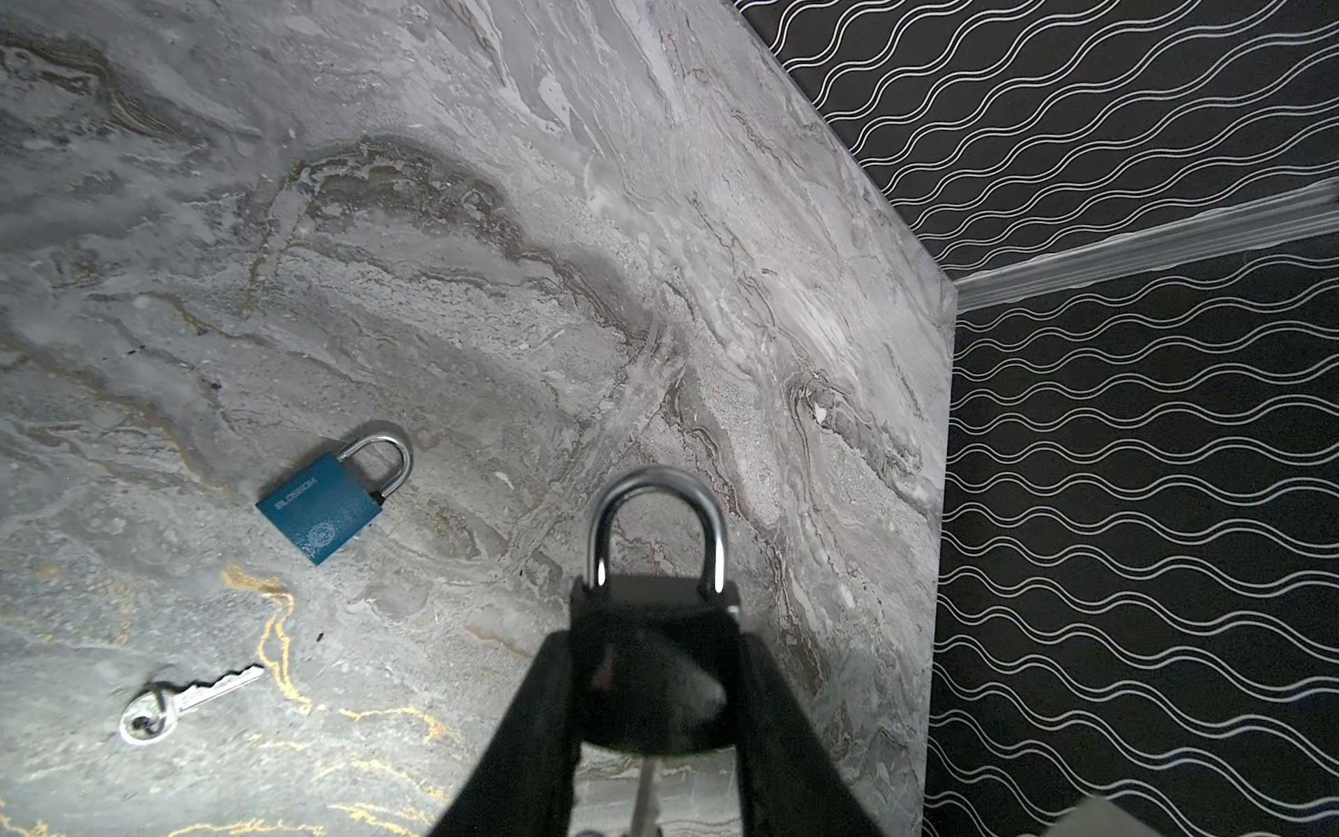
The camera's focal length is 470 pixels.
Question: A vertical partition drawn in the image halfway between the dark padlock near column 653, row 626 and the blue padlock near column 323, row 507 splits the picture in two. Which part holds the blue padlock near column 323, row 507: left or right? Format: JSON
Answer: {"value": "left"}

Question: Consider two claims. First: the dark padlock near column 653, row 626 is farther from the lens than the blue padlock near column 323, row 507. Second: the blue padlock near column 323, row 507 is farther from the lens than the dark padlock near column 653, row 626. Which one is wrong, the second claim or the first claim? Format: JSON
Answer: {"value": "the first claim"}

Question: Suppose a depth sensor read the silver shackle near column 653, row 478 as exactly as far away as the blue padlock near column 323, row 507, and the reading for the blue padlock near column 323, row 507 was accurate. Was the reading for the silver shackle too low or too high? Format: JSON
Answer: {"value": "too high"}

Question: If you kept only the pixel columns with index above width / 2, would the blue padlock near column 323, row 507 still be visible? Format: JSON
Answer: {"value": "no"}

Question: After turning the picture upside down, would the silver shackle end up nearer the bottom edge than the dark padlock near column 653, row 626? Format: JSON
Answer: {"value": "yes"}

